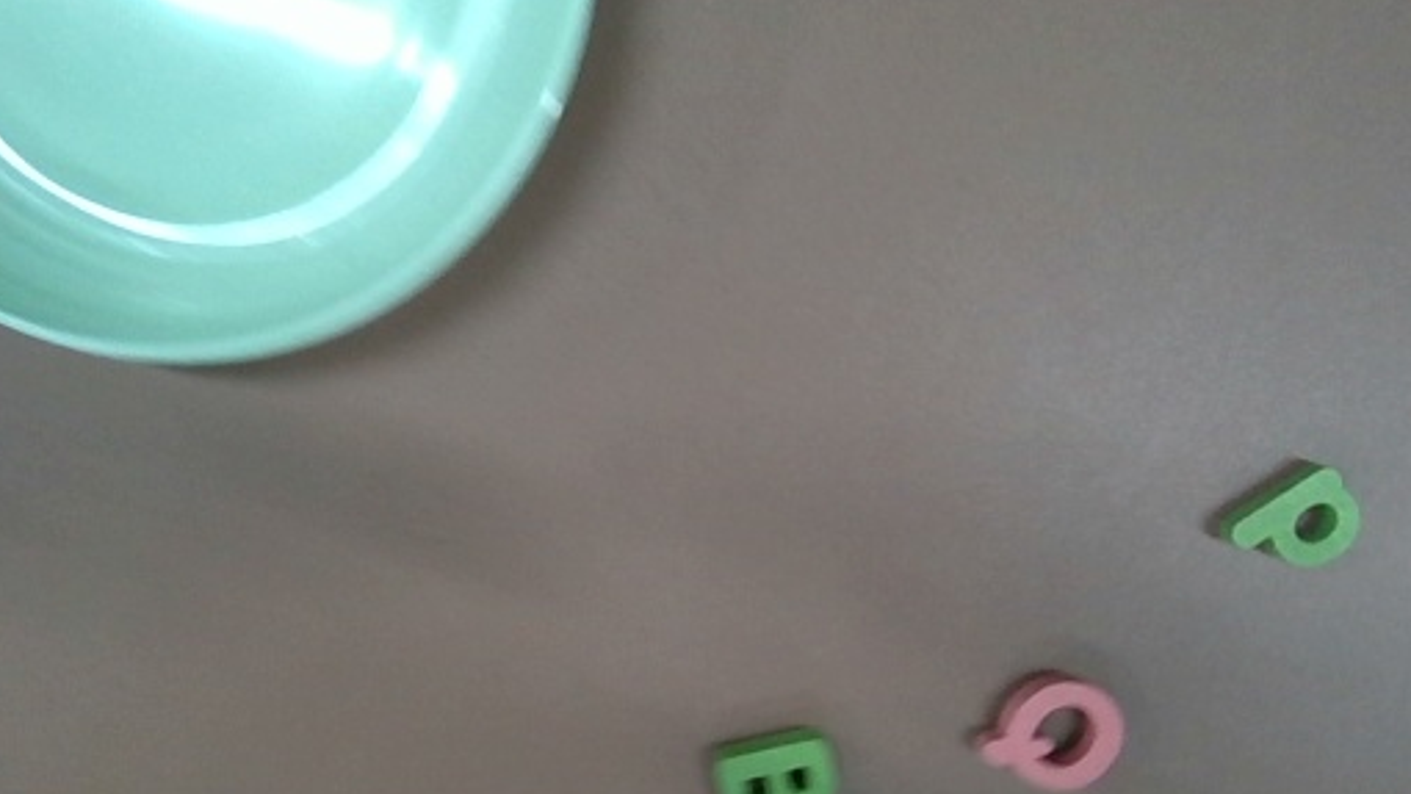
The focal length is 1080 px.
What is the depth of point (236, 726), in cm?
30.1
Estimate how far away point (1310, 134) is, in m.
0.268
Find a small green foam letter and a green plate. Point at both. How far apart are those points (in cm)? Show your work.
Small green foam letter: at (778, 776), depth ≈ 30.1 cm
Green plate: at (170, 103), depth ≈ 25.8 cm
Difference across the image ≈ 22.9 cm
Depth difference = 30.1 − 25.8 = 4.3 cm
Distance = √(difference across the image² + depth difference²) = √(22.9² + 4.3²) = 23.3 cm
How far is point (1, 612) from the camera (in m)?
0.292
